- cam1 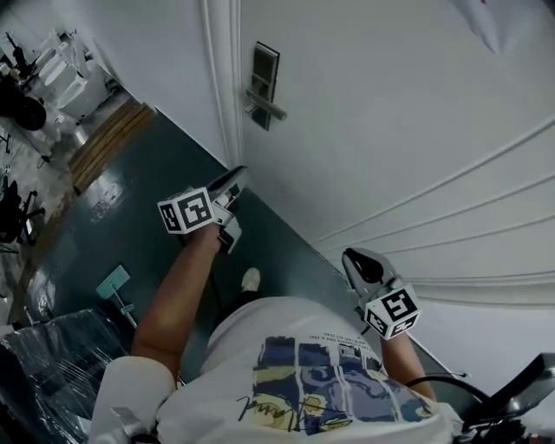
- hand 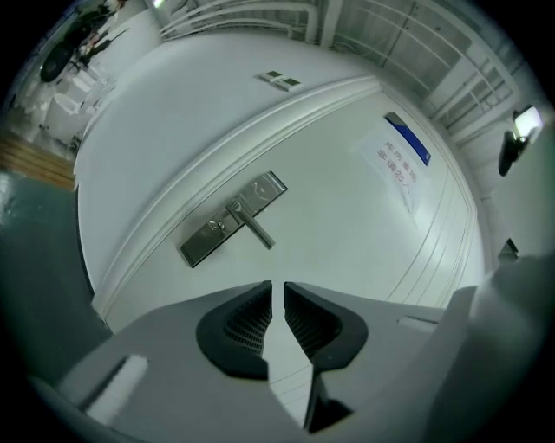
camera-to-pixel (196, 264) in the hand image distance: 0.303 metres
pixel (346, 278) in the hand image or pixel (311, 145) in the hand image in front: Pixel (346, 278) in the hand image
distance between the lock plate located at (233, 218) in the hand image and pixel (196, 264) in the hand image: 0.160 metres
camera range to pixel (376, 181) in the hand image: 0.347 metres
